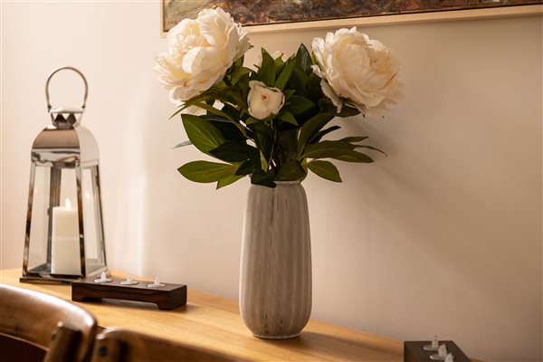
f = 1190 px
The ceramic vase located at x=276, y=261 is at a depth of 2.1 meters.
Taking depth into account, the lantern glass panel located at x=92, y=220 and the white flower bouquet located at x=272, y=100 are 0.7 meters apart.
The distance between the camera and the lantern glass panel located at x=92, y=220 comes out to 2.5 meters.
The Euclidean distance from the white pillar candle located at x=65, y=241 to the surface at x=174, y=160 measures 0.3 meters.
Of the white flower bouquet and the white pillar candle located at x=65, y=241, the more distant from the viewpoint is the white pillar candle.
